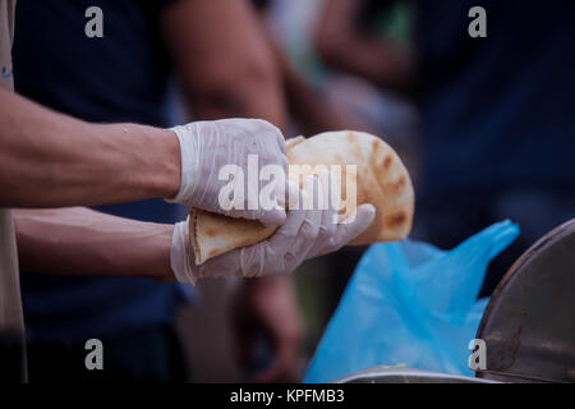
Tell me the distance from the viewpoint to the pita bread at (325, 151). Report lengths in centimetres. It's roughly 92.6 cm from the lens.
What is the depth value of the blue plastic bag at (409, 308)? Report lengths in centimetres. 100.1 cm, roughly.
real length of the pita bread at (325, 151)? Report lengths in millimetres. About 200 mm, I think.
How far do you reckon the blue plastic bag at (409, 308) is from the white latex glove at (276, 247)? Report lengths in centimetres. Close to 16.7 cm.
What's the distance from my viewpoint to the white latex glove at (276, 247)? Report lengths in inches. Estimated at 35.9 in.
